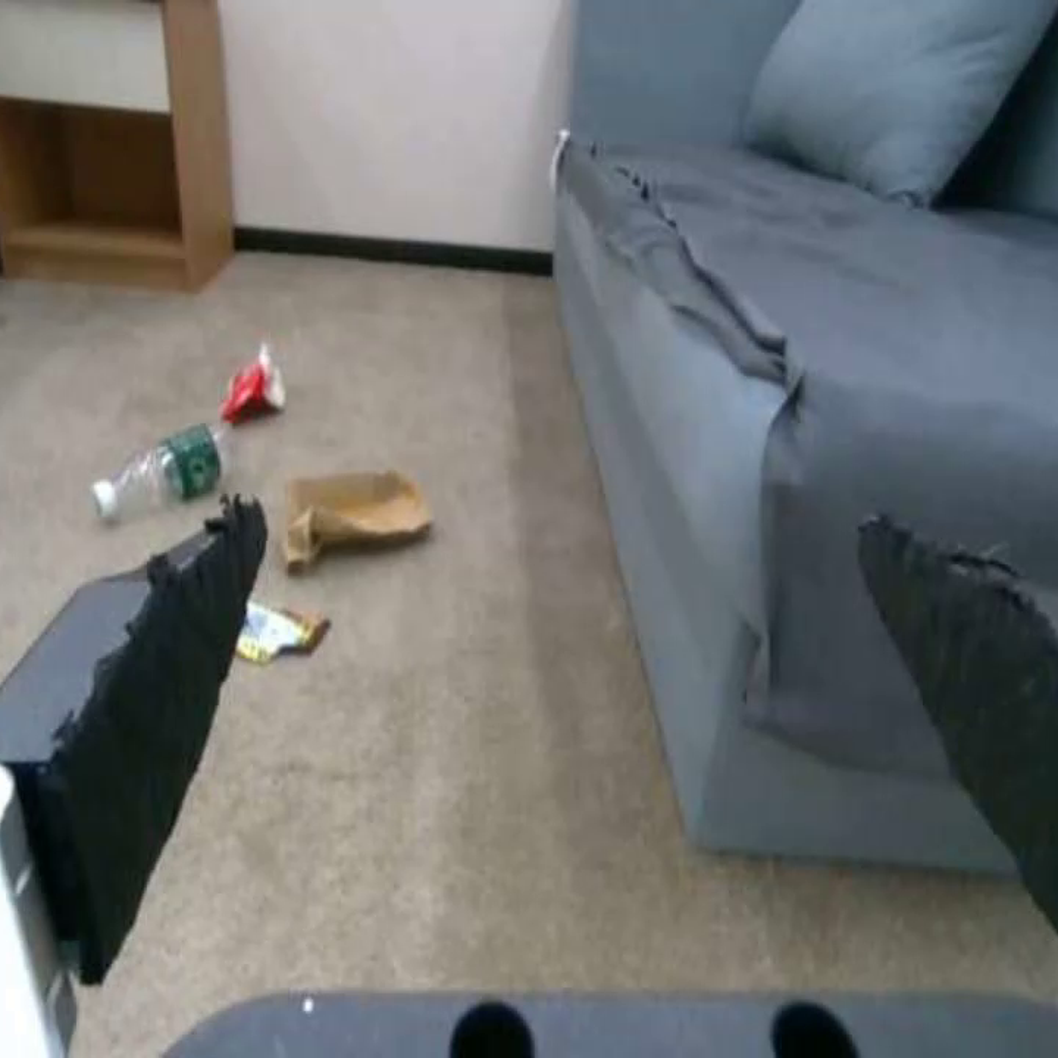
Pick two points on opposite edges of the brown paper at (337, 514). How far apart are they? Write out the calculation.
Actual span ~ 17.0 cm
Edges: (286, 528), (419, 492)
Span in pixels = sqrt((419 - 286)**2 + (528 - 492)**2) = 138 px
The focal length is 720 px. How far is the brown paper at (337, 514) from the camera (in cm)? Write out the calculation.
Distance = focal length * actual span / span in pixels = 720 * 17.0 / 138 = 88.7 cm
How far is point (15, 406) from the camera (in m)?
1.080
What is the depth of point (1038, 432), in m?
0.424
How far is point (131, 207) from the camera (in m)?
1.729
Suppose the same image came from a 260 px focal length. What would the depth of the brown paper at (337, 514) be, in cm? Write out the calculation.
Distance = focal length * actual span / span in pixels = 260 * 17.0 / 138 = 32.0 cm
